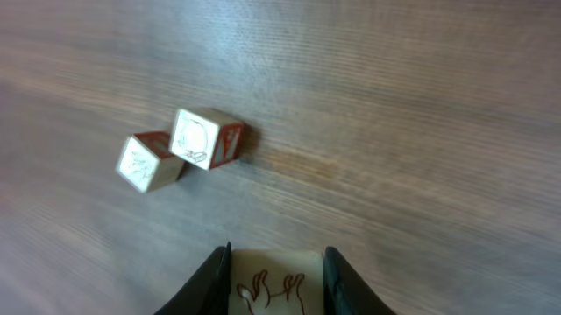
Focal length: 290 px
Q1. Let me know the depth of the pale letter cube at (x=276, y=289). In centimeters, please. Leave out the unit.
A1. 8.6

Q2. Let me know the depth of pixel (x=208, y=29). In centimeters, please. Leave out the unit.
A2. 18.6

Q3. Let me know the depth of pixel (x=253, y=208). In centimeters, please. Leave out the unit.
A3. 19.9

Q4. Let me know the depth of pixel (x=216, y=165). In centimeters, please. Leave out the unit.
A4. 18.0

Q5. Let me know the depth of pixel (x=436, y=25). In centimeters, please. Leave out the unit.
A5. 13.7

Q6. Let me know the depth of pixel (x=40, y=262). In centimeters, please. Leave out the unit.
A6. 32.9

